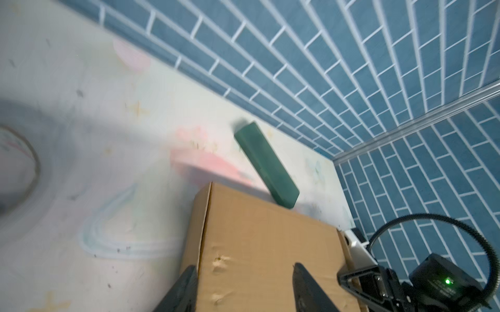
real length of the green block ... 7.8 inches
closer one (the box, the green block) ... the box
